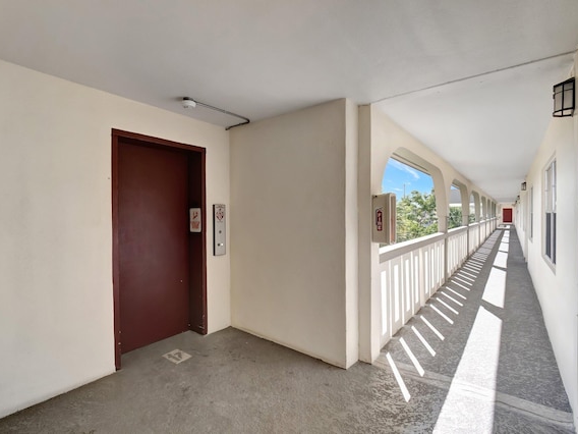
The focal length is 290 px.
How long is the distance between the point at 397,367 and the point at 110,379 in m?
2.64

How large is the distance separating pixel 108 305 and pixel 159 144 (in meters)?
1.66

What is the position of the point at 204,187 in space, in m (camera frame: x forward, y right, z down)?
(3.47, -1.03, -0.35)

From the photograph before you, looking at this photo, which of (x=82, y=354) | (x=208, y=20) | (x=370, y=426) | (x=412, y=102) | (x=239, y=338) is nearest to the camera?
(x=208, y=20)

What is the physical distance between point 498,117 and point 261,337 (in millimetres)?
3679

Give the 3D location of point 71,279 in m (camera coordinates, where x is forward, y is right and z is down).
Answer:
(2.38, -1.83, 0.52)

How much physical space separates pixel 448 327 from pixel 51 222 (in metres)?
4.43

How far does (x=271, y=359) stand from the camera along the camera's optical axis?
2.95m

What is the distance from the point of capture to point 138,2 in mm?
1466

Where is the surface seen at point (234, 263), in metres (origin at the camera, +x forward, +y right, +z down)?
(3.74, -0.71, 0.60)

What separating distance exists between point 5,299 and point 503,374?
413 cm

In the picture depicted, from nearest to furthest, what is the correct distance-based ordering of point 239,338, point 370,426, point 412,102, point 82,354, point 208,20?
point 208,20
point 370,426
point 82,354
point 412,102
point 239,338

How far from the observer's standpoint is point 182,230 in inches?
140

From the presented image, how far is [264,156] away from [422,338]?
2.82 meters

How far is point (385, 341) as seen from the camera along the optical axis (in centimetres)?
332

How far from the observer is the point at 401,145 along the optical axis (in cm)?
370

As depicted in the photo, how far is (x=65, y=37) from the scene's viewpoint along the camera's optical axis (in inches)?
68.7

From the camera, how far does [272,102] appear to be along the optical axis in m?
2.86

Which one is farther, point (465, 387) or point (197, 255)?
point (197, 255)

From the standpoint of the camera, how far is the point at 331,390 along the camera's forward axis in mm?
2431

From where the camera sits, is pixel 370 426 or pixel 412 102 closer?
pixel 370 426

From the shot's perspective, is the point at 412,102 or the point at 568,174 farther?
the point at 412,102

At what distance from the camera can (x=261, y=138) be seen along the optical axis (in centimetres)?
342
